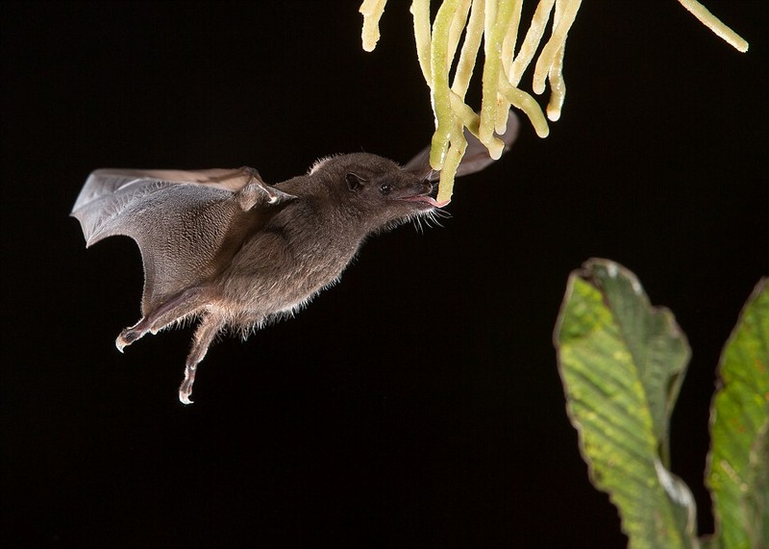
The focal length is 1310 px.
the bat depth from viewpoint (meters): 0.339
